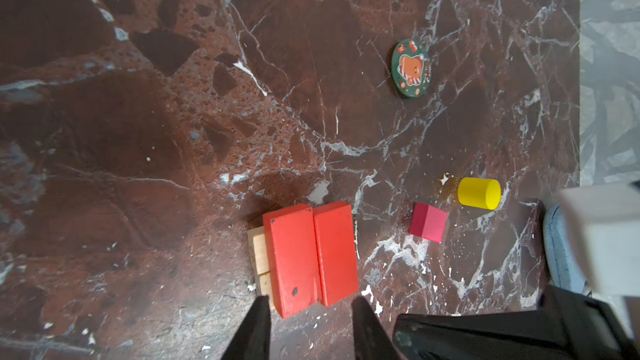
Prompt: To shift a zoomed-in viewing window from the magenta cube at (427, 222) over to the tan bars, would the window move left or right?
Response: left

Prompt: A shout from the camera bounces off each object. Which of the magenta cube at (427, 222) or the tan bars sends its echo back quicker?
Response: the tan bars

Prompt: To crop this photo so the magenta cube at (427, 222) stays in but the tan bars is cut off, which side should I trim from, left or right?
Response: left

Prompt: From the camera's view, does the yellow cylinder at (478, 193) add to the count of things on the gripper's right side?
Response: yes

